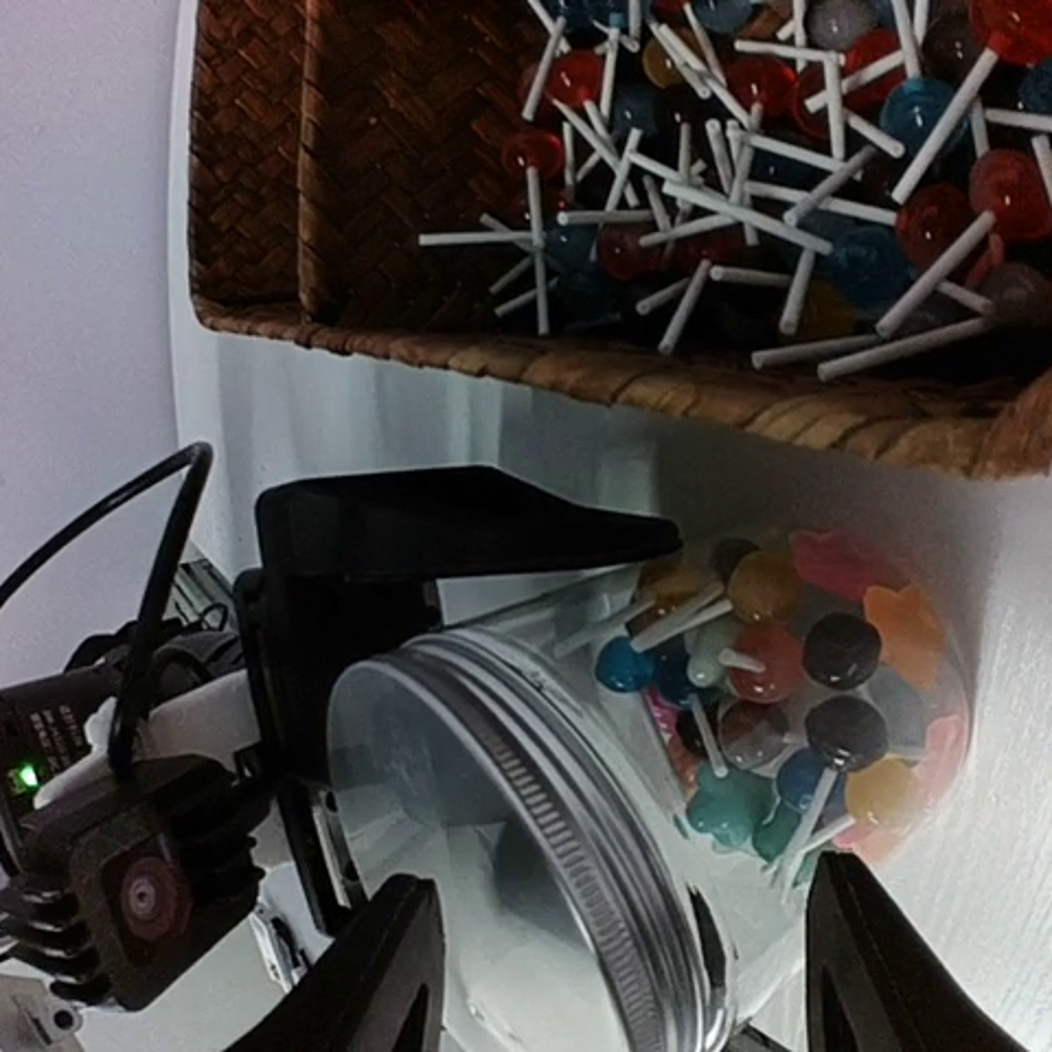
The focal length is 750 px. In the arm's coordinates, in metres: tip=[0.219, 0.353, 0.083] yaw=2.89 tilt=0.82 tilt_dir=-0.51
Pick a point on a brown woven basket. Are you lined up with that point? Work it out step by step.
Brown woven basket: at (349, 119)
Spot straight below the gripper: (638, 888)
Error right in the image: about -0.097 m
Error up in the image: about 0.123 m
Image right, in the arm's axes = (cos(yaw), sin(yaw)) = (cos(2.89), sin(2.89)) = (-0.969, 0.249)
Image up, in the arm's axes = (-sin(yaw), cos(yaw)) = (-0.249, -0.969)
Move = error right * image right + error up * image up = -0.097 * (-0.969, 0.249) + 0.123 * (-0.249, -0.969) = (0.063, -0.143) m
New position = tip + move = (0.219, 0.353) + (0.063, -0.143) = (0.282, 0.210) m
Distance to move = sqrt(0.063^2 + (-0.143)^2) = 0.156 m
Lined up (within 0.02 m)? 0.156 >= 0.02, so no
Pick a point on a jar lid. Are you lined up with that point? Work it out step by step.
Jar lid: at (472, 790)
Spot straight below the gripper: (638, 888)
Error right in the image: about -0.025 m
Error up in the image: about 0.010 m
Image right, in the arm's axes = (cos(yaw), sin(yaw)) = (cos(2.89), sin(2.89)) = (-0.969, 0.249)
Image up, in the arm's axes = (-sin(yaw), cos(yaw)) = (-0.249, -0.969)
Move = error right * image right + error up * image up = -0.025 * (-0.969, 0.249) + 0.010 * (-0.249, -0.969) = (0.022, -0.016) m
New position = tip + move = (0.219, 0.353) + (0.022, -0.016) = (0.241, 0.337) m
Distance to move = sqrt(0.022^2 + (-0.016)^2) = 0.027 m
Lined up (within 0.02 m)? 0.027 >= 0.02, so no
